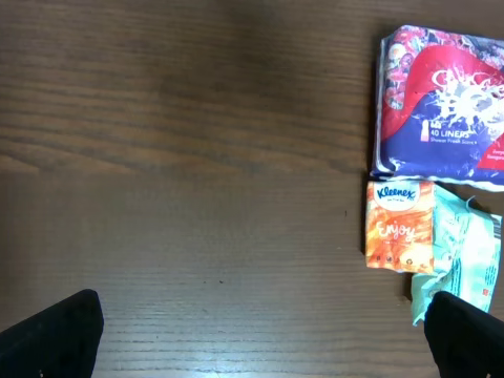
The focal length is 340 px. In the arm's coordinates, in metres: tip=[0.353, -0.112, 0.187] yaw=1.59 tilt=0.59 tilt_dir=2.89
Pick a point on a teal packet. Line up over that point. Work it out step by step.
Teal packet: pixel (467, 229)
Going straight down, the gripper lands at: (218, 255)
Gap right in the picture ≈ 0.205 m
Gap up in the picture ≈ 0.024 m
Picture right, in the arm's axes = (cos(yaw), sin(yaw)) = (cos(1.59), sin(1.59)) = (-0.019, 1.000)
Picture up, in the arm's axes = (-sin(yaw), cos(yaw)) = (-1.000, -0.019)
Move = gap right × picture right + gap up × picture up = 0.205 × (-0.019, 1.000) + 0.024 × (-1.000, -0.019) = (-0.028, 0.205) m
Goal = tip + move = (0.353, -0.112) + (-0.028, 0.205) = (0.325, 0.093) m
Distance to move = √((-0.028)² + 0.205²) = 0.207 m
Lined up already (within 0.02 m)? 0.207 ≥ 0.02, so no
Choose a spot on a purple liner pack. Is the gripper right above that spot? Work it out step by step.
Purple liner pack: pixel (454, 121)
Going straight down, the gripper lands at: (218, 255)
Gap right in the picture ≈ 0.175 m
Gap up in the picture ≈ 0.108 m
Picture right, in the arm's axes = (cos(yaw), sin(yaw)) = (cos(1.59), sin(1.59)) = (-0.019, 1.000)
Picture up, in the arm's axes = (-sin(yaw), cos(yaw)) = (-1.000, -0.019)
Move = gap right × picture right + gap up × picture up = 0.175 × (-0.019, 1.000) + 0.108 × (-1.000, -0.019) = (-0.111, 0.173) m
Goal = tip + move = (0.353, -0.112) + (-0.111, 0.173) = (0.242, 0.061) m
Distance to move = √((-0.111)² + 0.173²) = 0.206 m
Lined up (within 0.02 m)? 0.206 ≥ 0.02, so no
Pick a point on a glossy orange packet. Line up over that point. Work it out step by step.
Glossy orange packet: pixel (400, 200)
Going straight down, the gripper lands at: (218, 255)
Gap right in the picture ≈ 0.145 m
Gap up in the picture ≈ 0.047 m
Picture right, in the arm's axes = (cos(yaw), sin(yaw)) = (cos(1.59), sin(1.59)) = (-0.019, 1.000)
Picture up, in the arm's axes = (-sin(yaw), cos(yaw)) = (-1.000, -0.019)
Move = gap right × picture right + gap up × picture up = 0.145 × (-0.019, 1.000) + 0.047 × (-1.000, -0.019) = (-0.050, 0.144) m
Goal = tip + move = (0.353, -0.112) + (-0.050, 0.144) = (0.303, 0.032) m
Distance to move = √((-0.050)² + 0.144²) = 0.152 m
Lined up already (within 0.02 m)? 0.152 ≥ 0.02, so no
